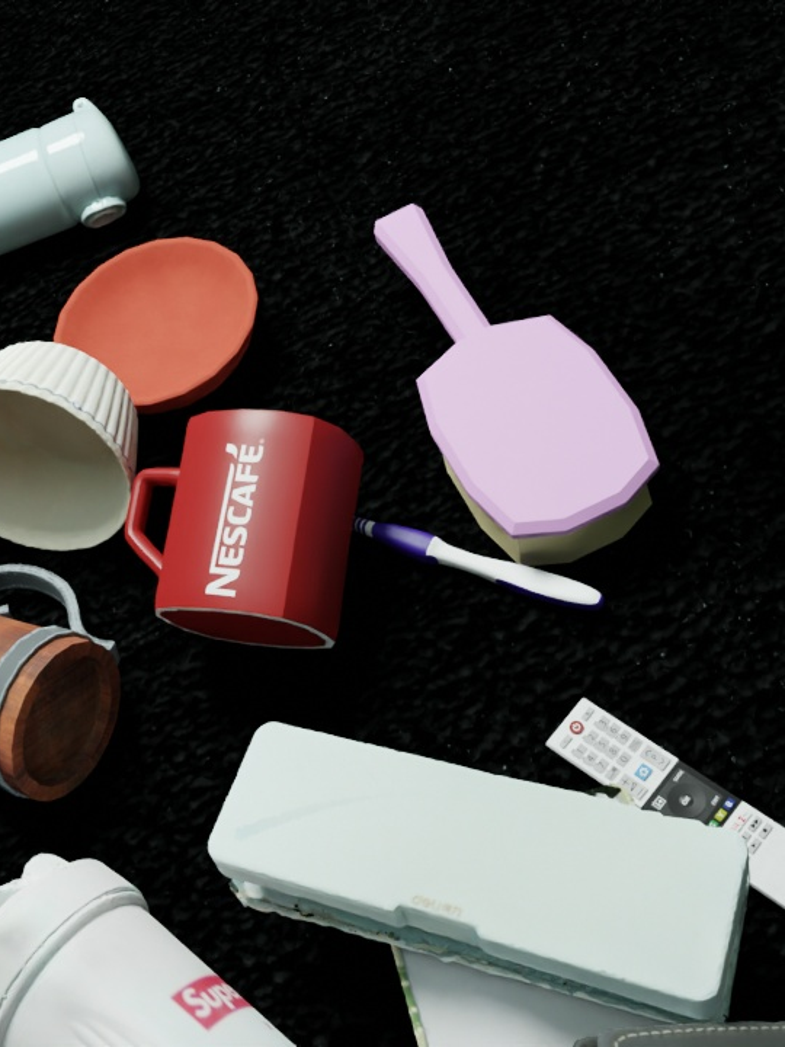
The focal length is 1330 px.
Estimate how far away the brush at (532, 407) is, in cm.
68.8
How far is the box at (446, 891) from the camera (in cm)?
51.1
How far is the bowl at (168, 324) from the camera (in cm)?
77.1
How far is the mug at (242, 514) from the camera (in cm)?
65.0
